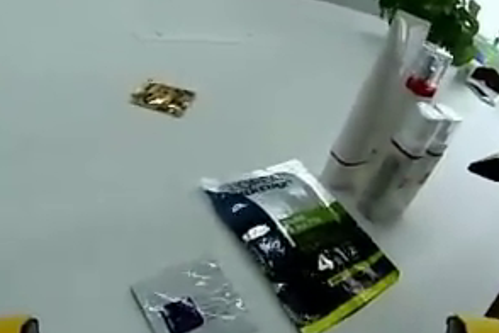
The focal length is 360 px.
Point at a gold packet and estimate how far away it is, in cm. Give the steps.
Pixel: (162, 97)
Edges: (137, 90), (190, 105)
Size in the image = √((190 - 137)² + (105 - 90)²) = 55 px
Physical size ≈ 6.6 cm
Distance from the camera = focal length × physical size / size in the image = 360 × 6.6 / 55 = 43.2 cm
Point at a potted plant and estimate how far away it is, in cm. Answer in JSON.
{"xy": [437, 0], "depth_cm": 88.2}
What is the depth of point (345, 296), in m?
0.254
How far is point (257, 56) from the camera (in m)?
0.606
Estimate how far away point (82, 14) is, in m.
0.573
